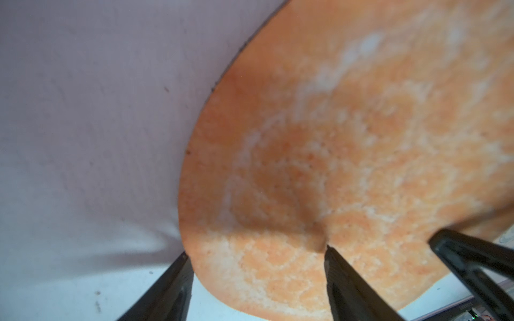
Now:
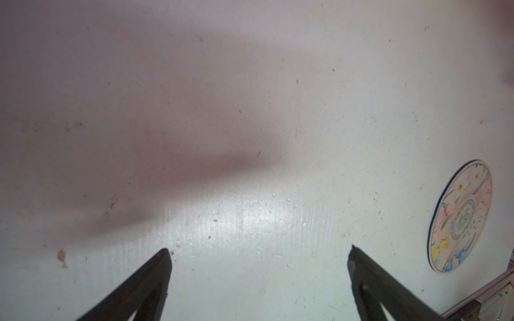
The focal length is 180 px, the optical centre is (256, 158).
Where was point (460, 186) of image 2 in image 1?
out of view
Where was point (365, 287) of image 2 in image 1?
on the gripper
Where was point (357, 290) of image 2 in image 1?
on the gripper
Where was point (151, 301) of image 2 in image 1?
on the gripper
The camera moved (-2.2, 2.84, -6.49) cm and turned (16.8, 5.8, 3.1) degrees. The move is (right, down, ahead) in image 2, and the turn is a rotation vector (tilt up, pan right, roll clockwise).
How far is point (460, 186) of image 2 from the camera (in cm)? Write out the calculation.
Same point in image 1: out of view, so can't triangulate
Estimated depth ≈ 26.1 cm
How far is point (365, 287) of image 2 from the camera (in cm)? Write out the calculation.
Same point in image 1: it moves with the camera, so can't triangulate
Estimated depth ≈ 8.2 cm
